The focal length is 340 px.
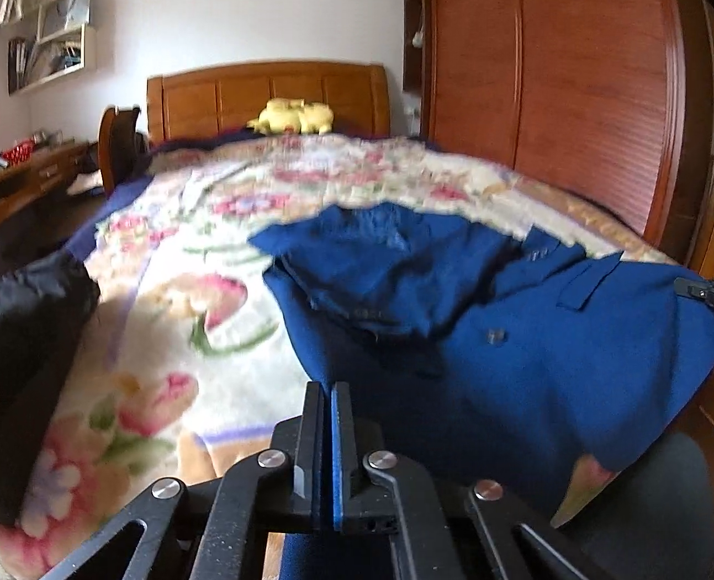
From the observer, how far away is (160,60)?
52.56 inches

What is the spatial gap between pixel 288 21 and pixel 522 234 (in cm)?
179.8

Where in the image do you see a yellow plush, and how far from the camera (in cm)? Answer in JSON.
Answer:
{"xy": [292, 116], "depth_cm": 158.7}

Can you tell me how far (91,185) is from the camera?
3.641 feet

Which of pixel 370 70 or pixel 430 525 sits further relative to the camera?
pixel 370 70

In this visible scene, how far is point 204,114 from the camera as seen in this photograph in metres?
1.547

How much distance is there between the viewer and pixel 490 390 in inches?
10.79

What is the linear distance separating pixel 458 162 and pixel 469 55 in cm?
70.9

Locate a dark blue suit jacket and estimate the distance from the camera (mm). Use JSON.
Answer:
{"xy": [518, 347], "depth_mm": 308}

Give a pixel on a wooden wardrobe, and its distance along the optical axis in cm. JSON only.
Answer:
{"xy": [557, 105], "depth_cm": 93.1}

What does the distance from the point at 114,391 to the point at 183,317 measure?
13.3 cm

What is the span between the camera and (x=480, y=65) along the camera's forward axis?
123.6 centimetres

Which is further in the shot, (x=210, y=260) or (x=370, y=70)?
(x=370, y=70)

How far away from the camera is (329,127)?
5.443 feet

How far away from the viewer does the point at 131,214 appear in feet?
2.393

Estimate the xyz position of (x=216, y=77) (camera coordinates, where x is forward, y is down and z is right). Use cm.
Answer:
(149.0, -118.1, -73.2)

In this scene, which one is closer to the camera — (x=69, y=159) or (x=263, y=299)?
(x=263, y=299)

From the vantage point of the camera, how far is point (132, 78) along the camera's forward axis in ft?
4.320

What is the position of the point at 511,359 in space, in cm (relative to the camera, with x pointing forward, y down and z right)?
(29.8, 6.4, 14.9)

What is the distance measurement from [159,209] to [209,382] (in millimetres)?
675
